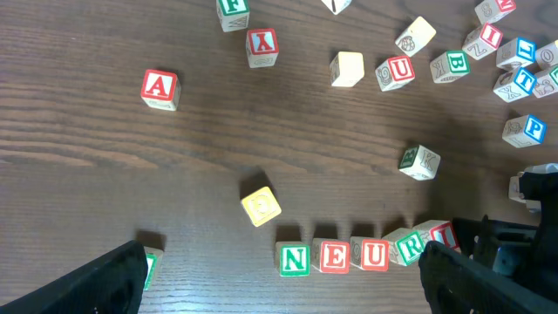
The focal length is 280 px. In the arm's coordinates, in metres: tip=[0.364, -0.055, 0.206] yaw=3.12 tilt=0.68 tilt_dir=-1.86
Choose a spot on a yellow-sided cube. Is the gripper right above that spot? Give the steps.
Yellow-sided cube: at (260, 204)
Spot straight below the gripper: (237, 227)
Gap right in the picture ~ 0.020 m
Gap up in the picture ~ 0.022 m
Picture right, in the arm's axes = (cos(yaw), sin(yaw)) = (cos(3.12), sin(3.12)) = (-1.000, 0.022)
Picture up, in the arm's axes = (-sin(yaw), cos(yaw)) = (-0.022, -1.000)
Move = gap right * picture right + gap up * picture up = 0.020 * (-1.000, 0.022) + 0.022 * (-0.022, -1.000) = (-0.020, -0.022) m
Target = tip + move = (0.364, -0.055) + (-0.020, -0.022) = (0.344, -0.077) m
Distance to move = sqrt((-0.020)**2 + (-0.022)**2) = 0.030 m
Lined up (within 0.02 m)? 0.030 >= 0.02, so no
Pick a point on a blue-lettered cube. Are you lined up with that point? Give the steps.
Blue-lettered cube: at (524, 133)
Spot straight below the gripper: (237, 227)
Gap right in the picture ~ 0.354 m
Gap up in the picture ~ 0.117 m
Picture right, in the arm's axes = (cos(yaw), sin(yaw)) = (cos(3.12), sin(3.12)) = (-1.000, 0.022)
Picture up, in the arm's axes = (-sin(yaw), cos(yaw)) = (-0.022, -1.000)
Move = gap right * picture right + gap up * picture up = 0.354 * (-1.000, 0.022) + 0.117 * (-0.022, -1.000) = (-0.357, -0.109) m
Target = tip + move = (0.364, -0.055) + (-0.357, -0.109) = (0.007, -0.164) m
Distance to move = sqrt((-0.357)**2 + (-0.109)**2) = 0.373 m
Lined up (within 0.02 m)? 0.373 >= 0.02, so no
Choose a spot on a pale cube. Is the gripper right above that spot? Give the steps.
Pale cube: at (419, 33)
Spot straight below the gripper: (237, 227)
Gap right in the picture ~ 0.211 m
Gap up in the picture ~ 0.235 m
Picture right, in the arm's axes = (cos(yaw), sin(yaw)) = (cos(3.12), sin(3.12)) = (-1.000, 0.022)
Picture up, in the arm's axes = (-sin(yaw), cos(yaw)) = (-0.022, -1.000)
Move = gap right * picture right + gap up * picture up = 0.211 * (-1.000, 0.022) + 0.235 * (-0.022, -1.000) = (-0.216, -0.230) m
Target = tip + move = (0.364, -0.055) + (-0.216, -0.230) = (0.148, -0.285) m
Distance to move = sqrt((-0.216)**2 + (-0.230)**2) = 0.316 m
Lined up (within 0.02 m)? 0.316 >= 0.02, so no
